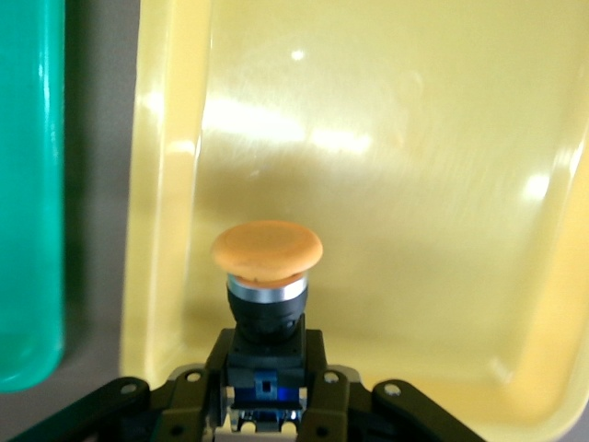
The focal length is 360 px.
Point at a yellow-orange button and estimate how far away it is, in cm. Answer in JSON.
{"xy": [262, 252], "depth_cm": 12.0}
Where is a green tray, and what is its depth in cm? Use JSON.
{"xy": [29, 98], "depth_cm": 17.9}
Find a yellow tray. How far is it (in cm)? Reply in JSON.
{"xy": [409, 129], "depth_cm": 19.5}
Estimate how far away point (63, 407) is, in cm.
21.5
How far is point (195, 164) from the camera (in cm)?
19.0
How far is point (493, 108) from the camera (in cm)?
19.6
